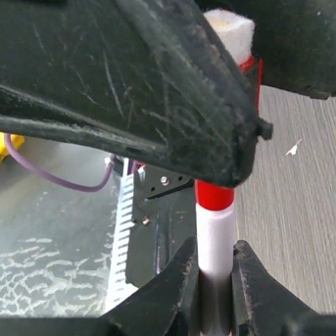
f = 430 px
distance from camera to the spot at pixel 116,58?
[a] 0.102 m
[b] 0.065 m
[b]
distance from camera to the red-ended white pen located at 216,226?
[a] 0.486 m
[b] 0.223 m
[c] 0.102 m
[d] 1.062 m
[c]
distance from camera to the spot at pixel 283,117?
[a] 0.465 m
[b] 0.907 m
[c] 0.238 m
[a]
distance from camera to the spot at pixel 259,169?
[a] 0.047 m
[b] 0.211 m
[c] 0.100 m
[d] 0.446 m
[d]
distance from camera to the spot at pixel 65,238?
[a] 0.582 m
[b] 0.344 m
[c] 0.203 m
[a]
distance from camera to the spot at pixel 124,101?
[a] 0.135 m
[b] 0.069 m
[b]
